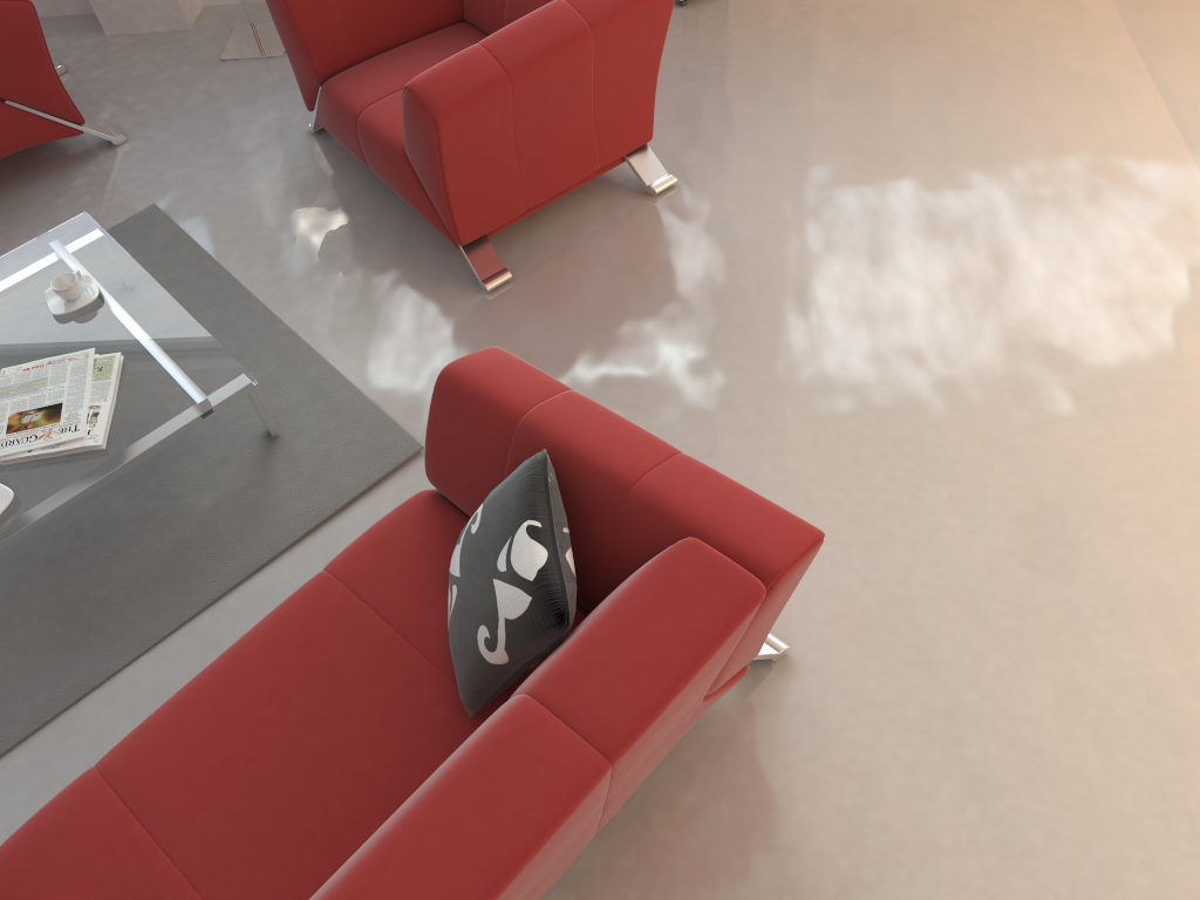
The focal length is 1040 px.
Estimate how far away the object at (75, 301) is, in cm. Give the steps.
Opposite edges: (46, 304), (95, 281)
Real span ~ 16.3 cm
Span in pixels = sqrt((95 - 46)**2 + (304 - 281)**2) = 54 px
Depth = focal length * real span / span in pixels = 1040 * 16.3 / 54 = 313.9 cm
